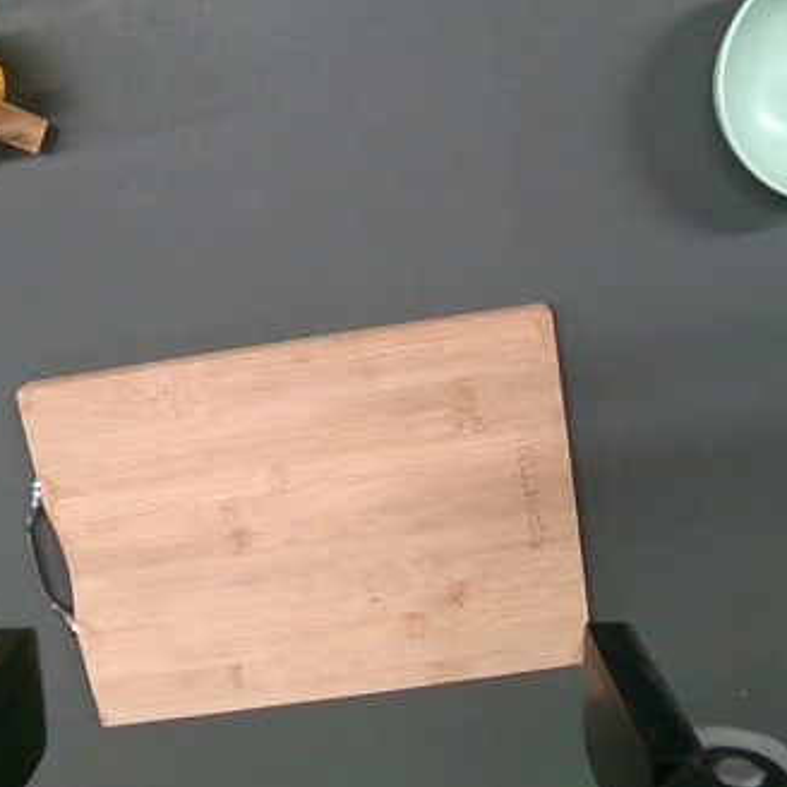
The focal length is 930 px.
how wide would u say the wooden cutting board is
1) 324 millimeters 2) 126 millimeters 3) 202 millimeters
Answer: 1
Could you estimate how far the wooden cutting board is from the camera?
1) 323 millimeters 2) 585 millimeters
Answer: 2
